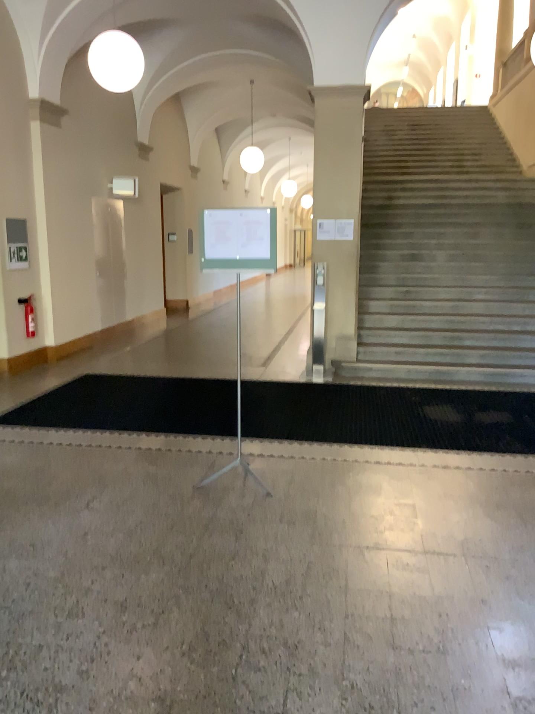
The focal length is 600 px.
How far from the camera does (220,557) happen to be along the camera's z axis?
3039 millimetres

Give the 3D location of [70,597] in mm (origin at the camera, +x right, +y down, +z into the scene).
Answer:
(-890, 1120, 2699)

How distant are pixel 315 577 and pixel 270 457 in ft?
5.32

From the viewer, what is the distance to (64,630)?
8.12ft

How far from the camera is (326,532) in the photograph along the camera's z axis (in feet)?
10.8

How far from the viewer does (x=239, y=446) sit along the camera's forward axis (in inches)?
181

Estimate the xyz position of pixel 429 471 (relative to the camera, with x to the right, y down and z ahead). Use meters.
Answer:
(1.13, 0.85, 4.14)

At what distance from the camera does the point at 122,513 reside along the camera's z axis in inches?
138

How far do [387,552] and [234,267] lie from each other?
6.29 ft

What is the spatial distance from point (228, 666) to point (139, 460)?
2.24 m

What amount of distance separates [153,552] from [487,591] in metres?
1.64

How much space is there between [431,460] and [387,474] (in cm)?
44

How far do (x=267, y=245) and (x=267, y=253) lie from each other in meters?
0.05

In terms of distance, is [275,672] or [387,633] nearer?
[275,672]

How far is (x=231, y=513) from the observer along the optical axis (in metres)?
3.54

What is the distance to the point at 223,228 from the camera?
12.4ft

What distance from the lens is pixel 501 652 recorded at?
236 cm

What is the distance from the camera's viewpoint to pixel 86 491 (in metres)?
3.80

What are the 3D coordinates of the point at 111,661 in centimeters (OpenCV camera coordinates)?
(-60, 121, 231)
